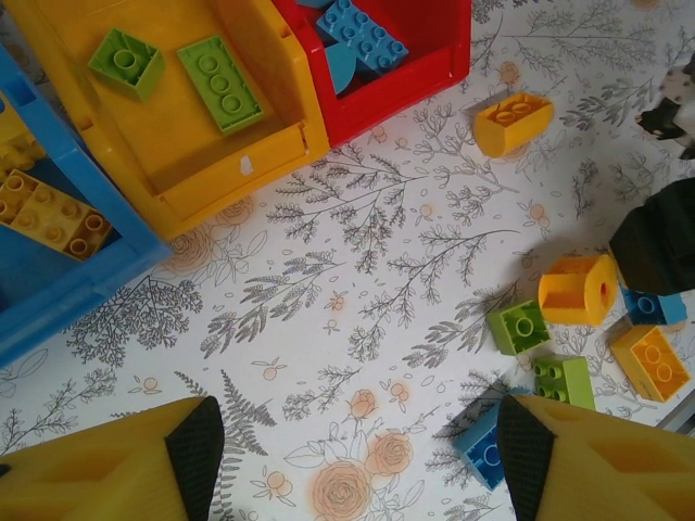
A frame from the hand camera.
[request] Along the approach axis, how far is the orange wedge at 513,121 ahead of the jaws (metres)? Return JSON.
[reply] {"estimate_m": 0.253}
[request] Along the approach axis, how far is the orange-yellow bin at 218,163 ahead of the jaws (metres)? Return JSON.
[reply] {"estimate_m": 0.176}
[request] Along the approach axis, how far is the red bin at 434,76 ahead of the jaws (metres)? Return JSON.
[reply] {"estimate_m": 0.250}
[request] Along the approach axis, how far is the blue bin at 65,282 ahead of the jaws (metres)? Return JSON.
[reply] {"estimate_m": 0.115}
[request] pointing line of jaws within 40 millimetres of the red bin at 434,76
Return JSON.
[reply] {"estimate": false}
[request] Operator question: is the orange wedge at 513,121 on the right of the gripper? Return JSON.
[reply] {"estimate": true}
